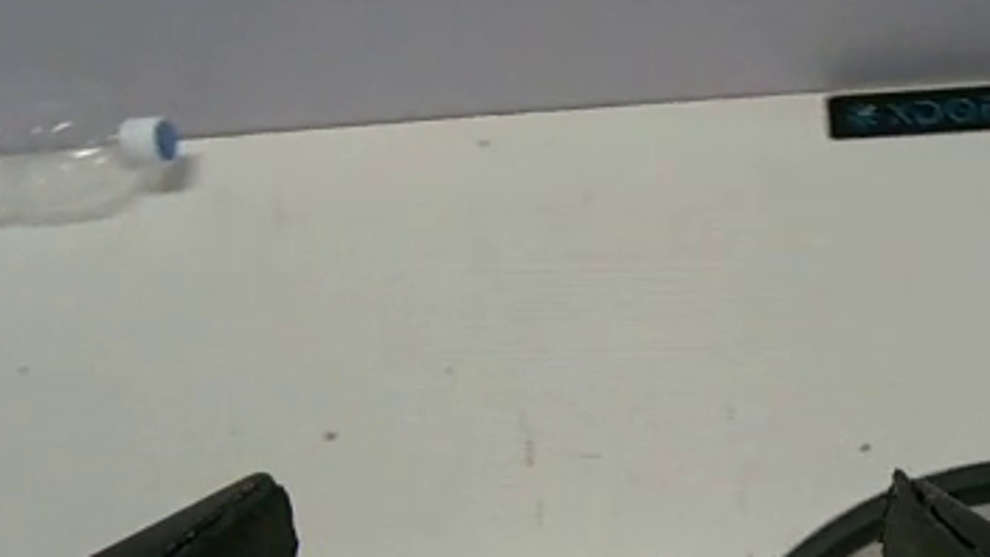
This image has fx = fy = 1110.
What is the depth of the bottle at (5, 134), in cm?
69.8
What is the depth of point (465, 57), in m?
0.644
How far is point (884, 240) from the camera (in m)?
0.605
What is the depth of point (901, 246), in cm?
60.3
